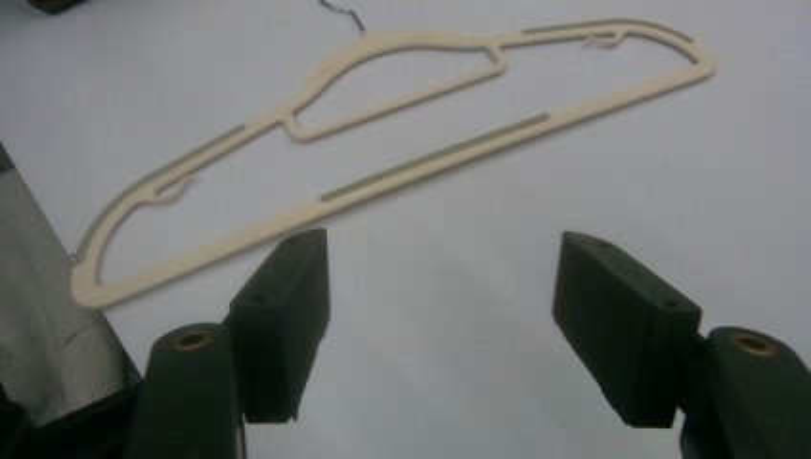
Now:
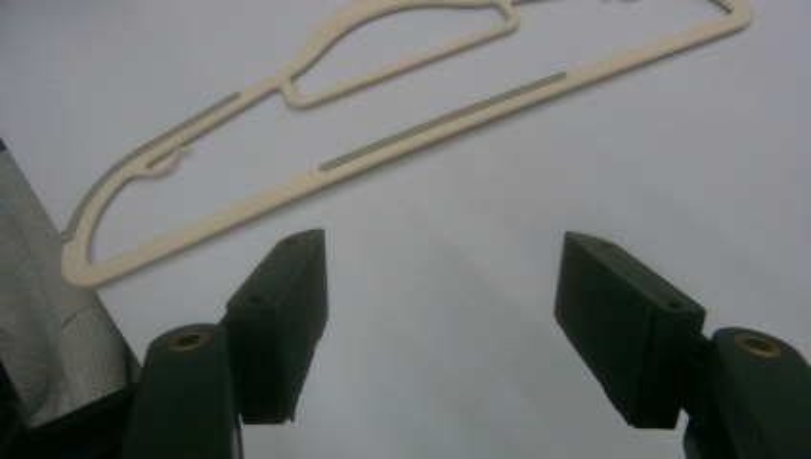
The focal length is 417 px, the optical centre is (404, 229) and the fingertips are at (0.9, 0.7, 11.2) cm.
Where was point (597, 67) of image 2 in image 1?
[578, 109]
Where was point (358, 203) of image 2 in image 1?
[356, 232]
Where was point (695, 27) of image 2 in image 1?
[665, 75]
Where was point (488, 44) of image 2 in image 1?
[478, 85]
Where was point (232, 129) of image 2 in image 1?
[237, 159]
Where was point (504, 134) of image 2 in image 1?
[493, 169]
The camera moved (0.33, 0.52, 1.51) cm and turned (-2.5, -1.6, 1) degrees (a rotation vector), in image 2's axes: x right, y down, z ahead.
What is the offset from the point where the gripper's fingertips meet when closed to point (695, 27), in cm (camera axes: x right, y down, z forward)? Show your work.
In image 1: (665, 75)
Lens distortion: small
Corrected for the turn = (665, 75) rotated by (2.5, 1.6, -1) degrees = (683, 46)
Disparity in y = 46 − 27 = 19 px
Pixels from centre = 46 − 229 = -183 px
Depth = (focal length × move down − pixels from centre × move ahead) ÷ disparity = (417 × 0.52 − (-183) × 1.51) ÷ 19 = (216.84 − (-276.33)) ÷ 19 = 493.17 ÷ 19 = 26.0 cm
Right of the camera ≈ 18.3 cm
Down from the camera ≈ -12.7 cm
From the fingertips = (right, down, depth) − fingertips = (18.3, -12.7, 26.0) − (0.9, 0.7, 11.2) = (17.4, -13.4, 14.8) cm
Is that point where the fingertips would close? no
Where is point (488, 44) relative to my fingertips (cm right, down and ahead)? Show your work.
In image 1: (478, 85)
Lens distortion: small
Corrected for the turn = (478, 85) rotated by (2.5, 1.6, -1) degrees = (489, 62)
Disparity in y = 62 − 44 = 18 px
Pixels from centre = 62 − 229 = -167 px
Depth = (focal length × move down − pixels from centre × move ahead) ÷ disparity = (417 × 0.52 − (-167) × 1.51) ÷ 18 = (216.84 − (-252.17)) ÷ 18 = 469.01 ÷ 18 = 26.1 cm
Right of the camera = (x − centre x) × depth ÷ focal length = (488 − 404) × 26.1 ÷ 417 = 5.3 cm
Down from the camera = (y − centre y) × depth ÷ focal length = (44 − 229) × 26.1 ÷ 417 = -11.6 cm
From the fingertips = (right, down, depth) − fingertips = (5.3, -11.6, 26.1) − (0.9, 0.7, 11.2) = (4.4, -12.3, 14.9) cm
Is that point where the fingertips would close? no
